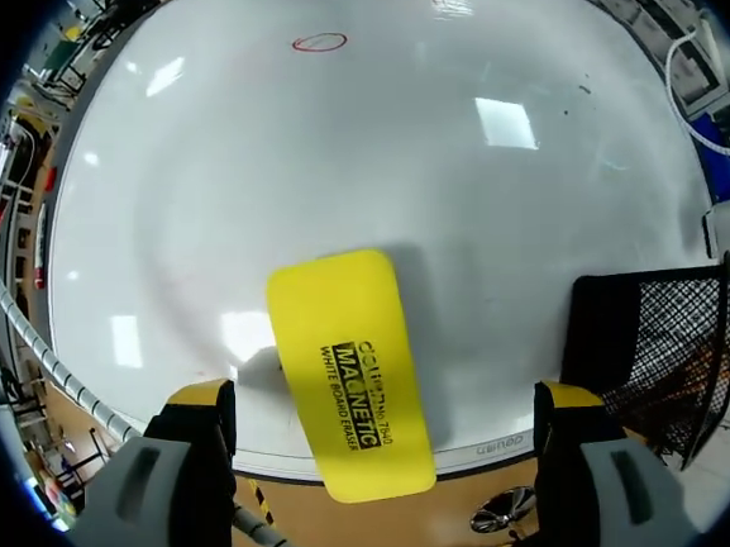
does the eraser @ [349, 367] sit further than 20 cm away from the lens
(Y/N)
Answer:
N
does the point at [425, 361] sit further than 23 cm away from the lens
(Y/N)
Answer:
N
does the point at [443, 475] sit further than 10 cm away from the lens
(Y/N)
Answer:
Y
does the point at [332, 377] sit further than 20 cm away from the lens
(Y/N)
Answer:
N
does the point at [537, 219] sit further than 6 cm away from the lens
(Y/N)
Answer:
Y
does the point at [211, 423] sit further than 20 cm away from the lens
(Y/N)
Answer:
N
